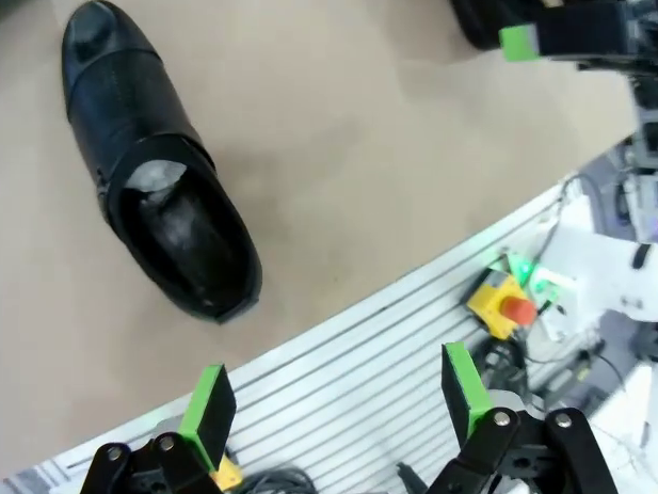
(1) What is the true 3D distance from the red button at pixel (504,302) to the surface at (340,256) (mm)?
Solution: About 304 mm apart.
(2) Estimate the distance from the camera to the red button at pixel (504,302). I need it in mm.
Solution: Its depth is about 516 mm.
(3) How far is the surface at (242,372) from me, looking through this camera (mm)?
Solution: The surface at (242,372) sits about 476 mm away.
